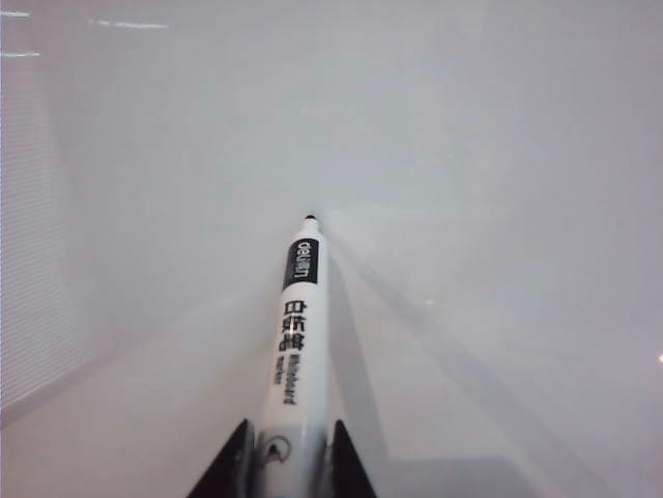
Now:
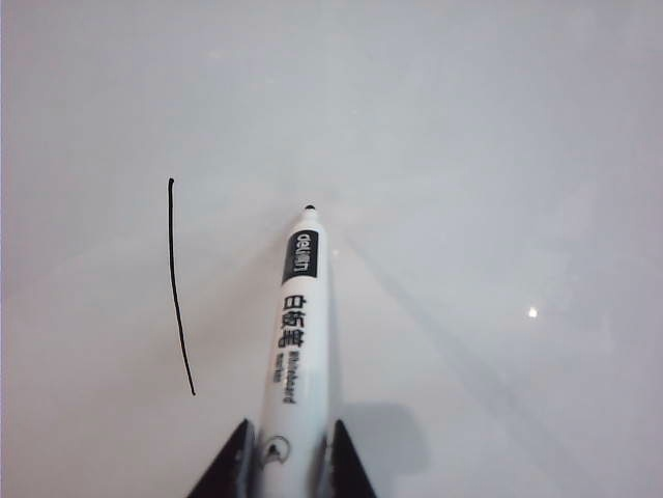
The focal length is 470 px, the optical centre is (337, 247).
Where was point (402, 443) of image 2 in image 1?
out of view
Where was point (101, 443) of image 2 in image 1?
out of view
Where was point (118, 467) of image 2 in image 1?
out of view
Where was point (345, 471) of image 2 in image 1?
on the gripper
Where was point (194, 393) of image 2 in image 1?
hidden
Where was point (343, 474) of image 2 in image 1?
on the gripper
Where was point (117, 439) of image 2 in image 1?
out of view
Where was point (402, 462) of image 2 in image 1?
out of view
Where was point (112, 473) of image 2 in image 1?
out of view
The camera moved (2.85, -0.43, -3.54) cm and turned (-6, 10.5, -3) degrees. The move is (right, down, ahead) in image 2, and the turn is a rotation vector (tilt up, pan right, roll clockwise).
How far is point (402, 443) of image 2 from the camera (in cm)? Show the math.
In image 1: out of view, so can't triangulate
Estimated depth ≈ 23.7 cm
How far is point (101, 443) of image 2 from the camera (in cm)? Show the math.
In image 1: out of view, so can't triangulate
Estimated depth ≈ 33.2 cm
